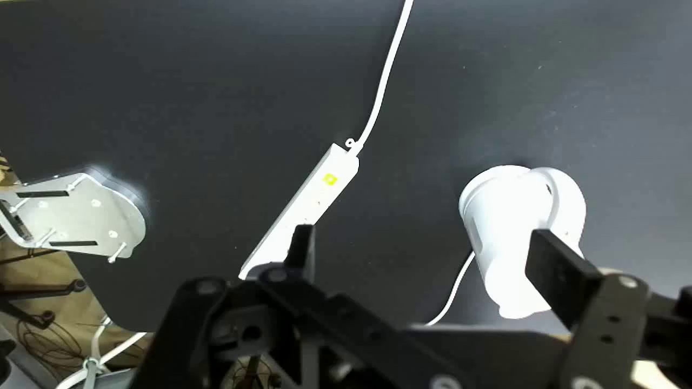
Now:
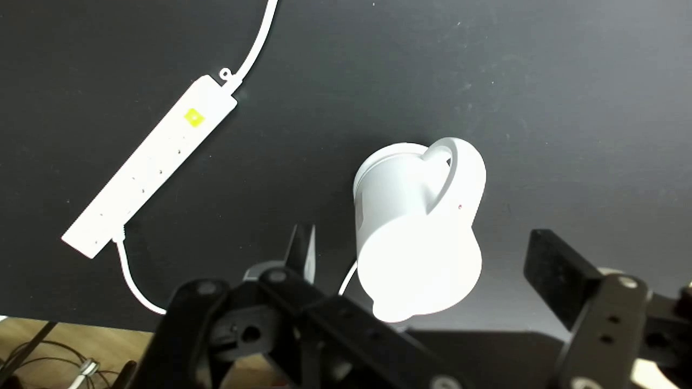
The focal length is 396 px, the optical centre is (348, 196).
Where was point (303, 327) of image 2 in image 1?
on the gripper
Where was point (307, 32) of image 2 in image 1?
[410, 98]
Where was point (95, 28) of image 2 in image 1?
[249, 126]
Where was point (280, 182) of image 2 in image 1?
[398, 211]
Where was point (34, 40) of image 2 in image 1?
[206, 142]
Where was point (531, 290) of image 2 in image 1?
[629, 265]
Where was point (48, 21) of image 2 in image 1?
[215, 128]
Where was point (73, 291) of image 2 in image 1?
hidden
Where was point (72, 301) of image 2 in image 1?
hidden
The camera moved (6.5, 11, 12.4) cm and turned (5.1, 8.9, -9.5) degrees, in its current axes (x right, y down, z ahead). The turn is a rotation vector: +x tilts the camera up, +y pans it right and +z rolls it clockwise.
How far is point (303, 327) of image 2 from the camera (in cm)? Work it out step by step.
Match in image 1: it moves with the camera, so can't triangulate
Estimated depth ≈ 9.5 cm
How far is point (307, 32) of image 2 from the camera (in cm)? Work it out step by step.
Match in image 1: (410, 98)
Lens distortion: small
Corrected for the turn = (410, 98) rotated by (-5.1, -8.9, 9.5) degrees = (360, 142)
Disparity in y = 142 - 32 = 110 px
Pixels from centre = 142 - 196 = -54 px
Depth = (focal length · move down - pixels from centre · move ahead) / disparity = (396 · 11 - (-54) · 12.4) / 110 = (4356 - (-669.6)) / 110 = 5025.6 / 110 = 45.7 cm
